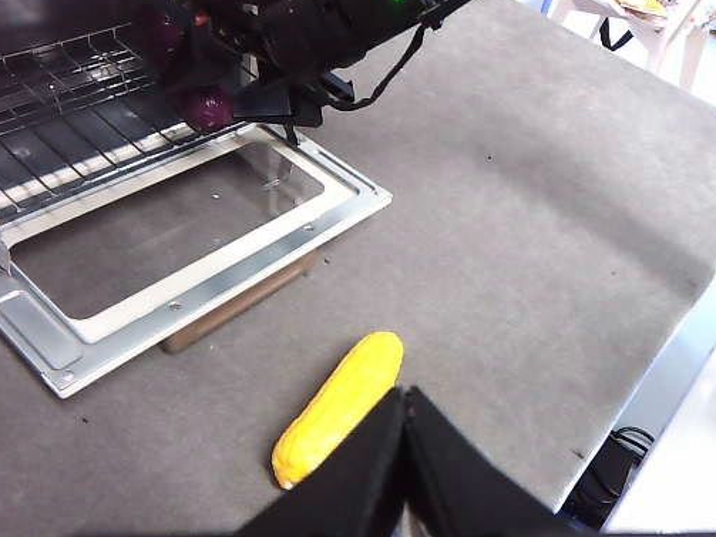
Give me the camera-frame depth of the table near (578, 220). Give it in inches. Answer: 25.0 inches
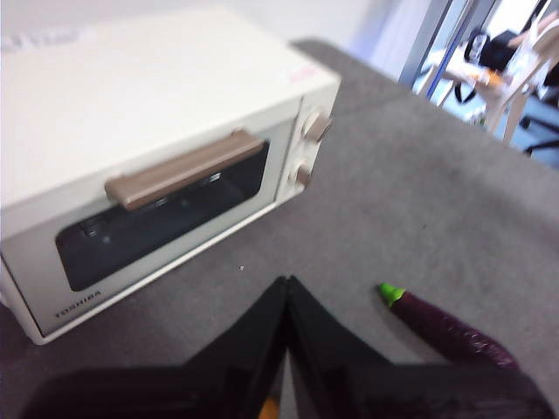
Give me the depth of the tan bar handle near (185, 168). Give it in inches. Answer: 12.1 inches
